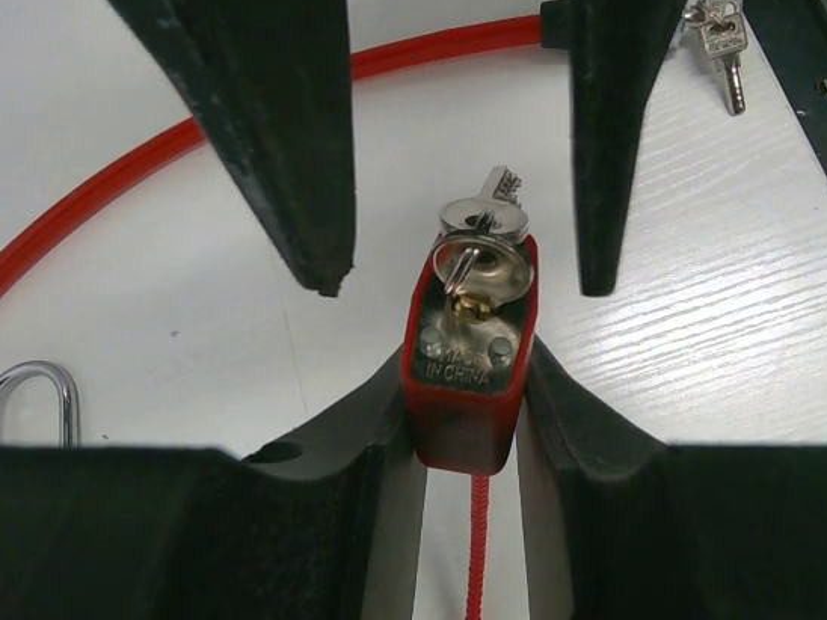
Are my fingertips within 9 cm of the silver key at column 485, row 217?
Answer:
Yep.
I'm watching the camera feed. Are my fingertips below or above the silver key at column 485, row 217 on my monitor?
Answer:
Below.
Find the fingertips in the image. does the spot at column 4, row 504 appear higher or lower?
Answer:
Lower.
